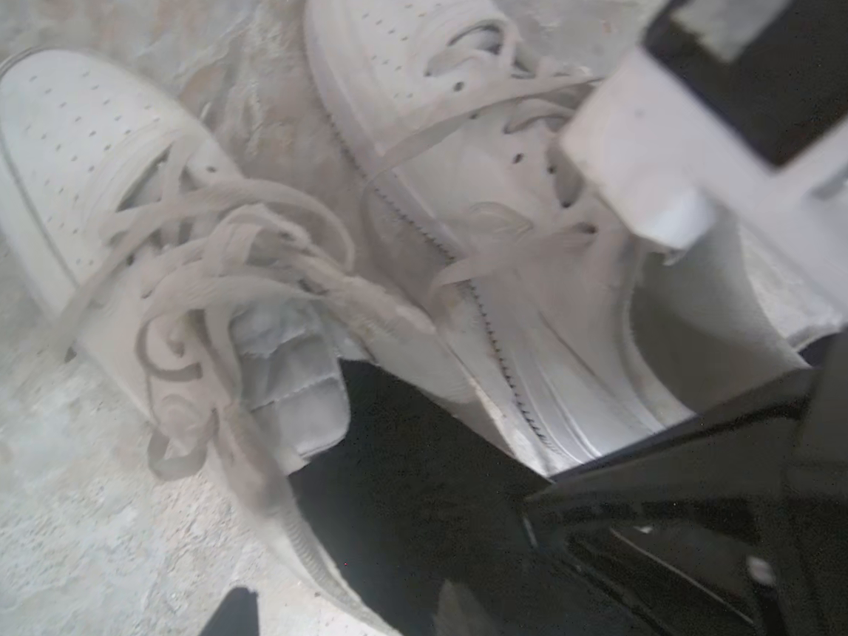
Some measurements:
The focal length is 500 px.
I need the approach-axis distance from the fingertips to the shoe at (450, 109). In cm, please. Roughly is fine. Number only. 14
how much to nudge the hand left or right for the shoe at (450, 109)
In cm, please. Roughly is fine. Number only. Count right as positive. 4
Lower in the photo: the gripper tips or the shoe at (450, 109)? the gripper tips
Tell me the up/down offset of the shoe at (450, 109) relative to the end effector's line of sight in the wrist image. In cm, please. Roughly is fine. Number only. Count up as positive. 7
